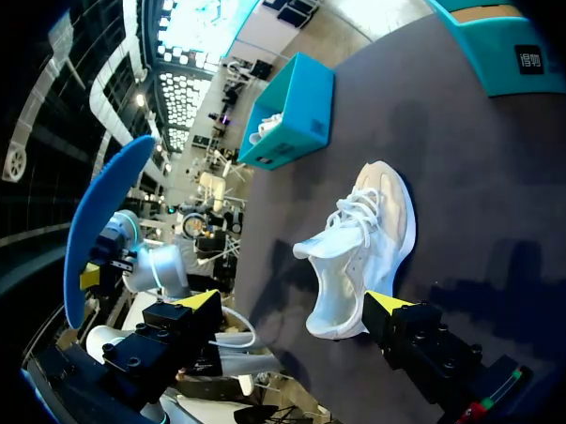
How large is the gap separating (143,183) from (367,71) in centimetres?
822.8

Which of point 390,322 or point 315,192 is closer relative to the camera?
point 390,322

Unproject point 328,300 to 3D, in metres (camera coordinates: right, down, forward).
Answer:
(0.069, 0.134, 0.272)

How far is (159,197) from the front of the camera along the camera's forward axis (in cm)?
656.1

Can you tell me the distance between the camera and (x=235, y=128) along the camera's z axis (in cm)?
568.7

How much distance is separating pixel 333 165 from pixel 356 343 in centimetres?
39.3

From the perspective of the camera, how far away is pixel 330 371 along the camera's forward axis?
31.2cm

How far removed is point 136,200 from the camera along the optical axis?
6090 millimetres

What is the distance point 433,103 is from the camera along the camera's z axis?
9.15 inches

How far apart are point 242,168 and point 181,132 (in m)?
4.450

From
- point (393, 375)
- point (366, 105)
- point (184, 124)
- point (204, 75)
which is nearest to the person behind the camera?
point (393, 375)

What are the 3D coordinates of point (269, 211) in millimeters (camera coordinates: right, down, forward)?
(-48, -2, 728)

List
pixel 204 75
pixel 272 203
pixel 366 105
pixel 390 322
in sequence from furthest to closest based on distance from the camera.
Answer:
pixel 204 75 > pixel 272 203 > pixel 366 105 > pixel 390 322

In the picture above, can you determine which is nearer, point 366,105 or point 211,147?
point 366,105

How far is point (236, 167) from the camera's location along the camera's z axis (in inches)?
161.22

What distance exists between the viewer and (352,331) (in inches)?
8.93

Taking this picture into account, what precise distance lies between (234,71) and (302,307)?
7.124 m

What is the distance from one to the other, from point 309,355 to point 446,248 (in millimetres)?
384

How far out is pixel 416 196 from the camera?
0.258m

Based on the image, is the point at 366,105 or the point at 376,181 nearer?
the point at 376,181

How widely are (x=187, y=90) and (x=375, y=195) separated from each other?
756.5 cm

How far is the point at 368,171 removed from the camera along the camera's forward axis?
0.282m

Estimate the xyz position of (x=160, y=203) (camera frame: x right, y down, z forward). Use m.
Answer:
(-4.729, -0.397, 6.550)
